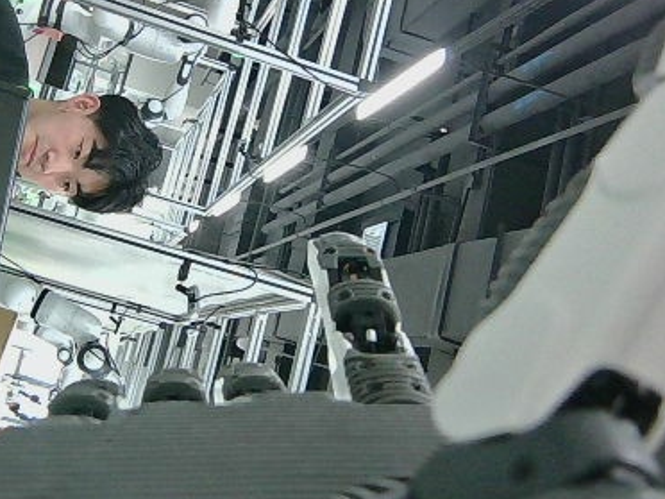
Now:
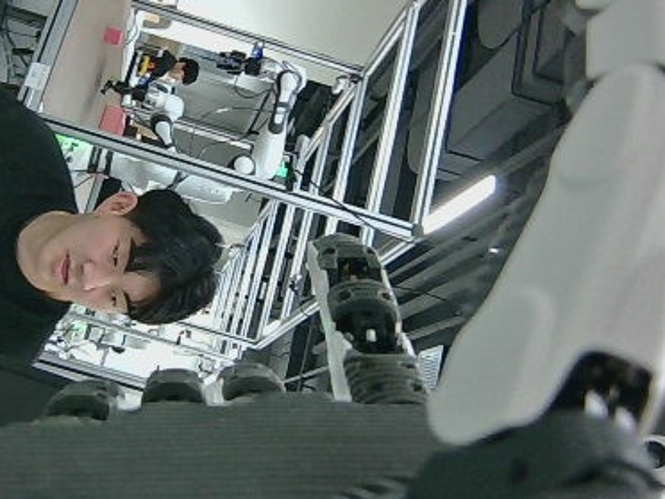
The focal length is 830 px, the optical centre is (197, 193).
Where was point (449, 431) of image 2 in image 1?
on the gripper
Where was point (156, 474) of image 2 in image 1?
on the gripper
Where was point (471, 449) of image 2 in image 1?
on the gripper
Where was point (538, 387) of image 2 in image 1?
on the gripper
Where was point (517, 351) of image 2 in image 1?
on the gripper
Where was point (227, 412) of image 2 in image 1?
on the gripper
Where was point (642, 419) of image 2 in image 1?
on the gripper
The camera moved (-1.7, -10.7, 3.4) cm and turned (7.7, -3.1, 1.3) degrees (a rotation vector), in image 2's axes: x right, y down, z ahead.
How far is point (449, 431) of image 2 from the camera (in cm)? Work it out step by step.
Match in image 1: it moves with the camera, so can't triangulate
Depth by eye: about 7.9 cm
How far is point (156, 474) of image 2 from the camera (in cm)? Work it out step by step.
Match in image 1: it moves with the camera, so can't triangulate
Depth by eye: about 8.7 cm
